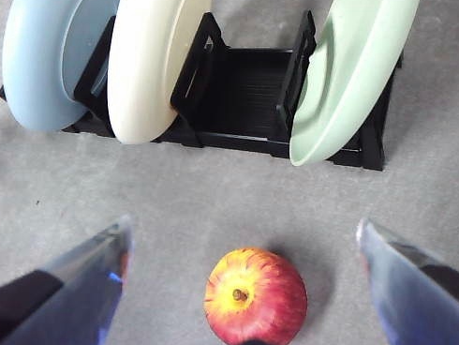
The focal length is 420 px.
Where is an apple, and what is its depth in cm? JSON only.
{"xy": [257, 297], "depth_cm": 27.9}
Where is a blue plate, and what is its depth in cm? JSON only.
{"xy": [51, 29], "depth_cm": 35.3}
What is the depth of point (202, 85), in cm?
42.7
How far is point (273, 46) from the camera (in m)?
0.46
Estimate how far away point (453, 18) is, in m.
0.39
